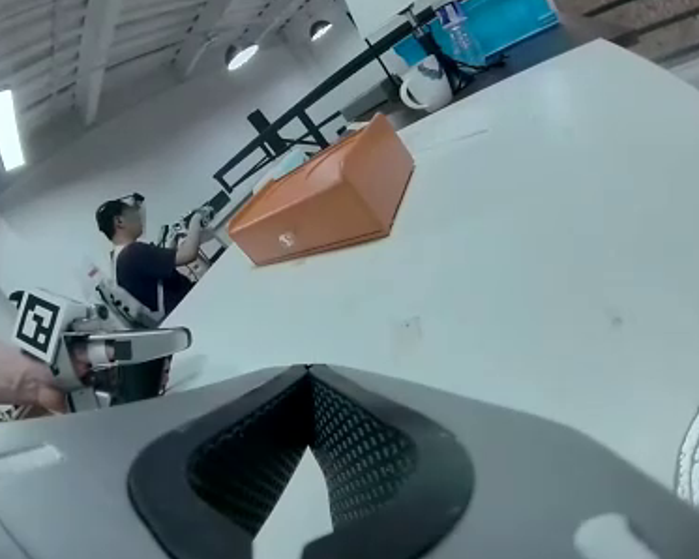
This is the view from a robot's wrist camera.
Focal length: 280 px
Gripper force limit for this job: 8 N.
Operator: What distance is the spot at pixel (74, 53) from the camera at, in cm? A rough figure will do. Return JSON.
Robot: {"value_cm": 157}
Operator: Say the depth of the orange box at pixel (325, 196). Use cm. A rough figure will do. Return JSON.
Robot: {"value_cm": 24}
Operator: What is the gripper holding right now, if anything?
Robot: The gripper doesn't appear to be holding anything.
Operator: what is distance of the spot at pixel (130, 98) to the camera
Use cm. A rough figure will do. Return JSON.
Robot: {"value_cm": 276}
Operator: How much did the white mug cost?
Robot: The photo can't tell me what the mug cost.
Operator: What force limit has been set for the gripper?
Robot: 8 N
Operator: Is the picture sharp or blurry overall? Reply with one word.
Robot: Blurry
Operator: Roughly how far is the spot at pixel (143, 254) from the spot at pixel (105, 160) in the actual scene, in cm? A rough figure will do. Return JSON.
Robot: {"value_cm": 302}
